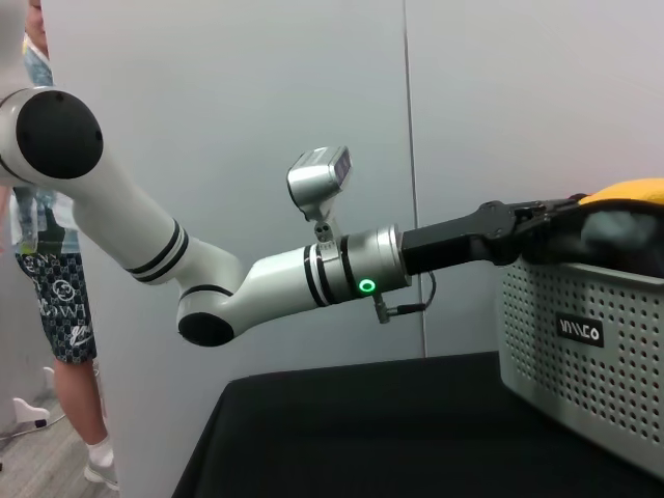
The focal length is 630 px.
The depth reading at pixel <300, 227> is thirty inches.
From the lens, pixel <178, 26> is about twenty-eight inches away.
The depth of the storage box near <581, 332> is twenty-one inches.
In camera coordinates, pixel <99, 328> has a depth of twenty-nine inches.
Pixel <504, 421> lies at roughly twenty-five inches from the camera.
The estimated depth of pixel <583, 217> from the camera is twenty inches.
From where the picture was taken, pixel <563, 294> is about twenty-one inches away.
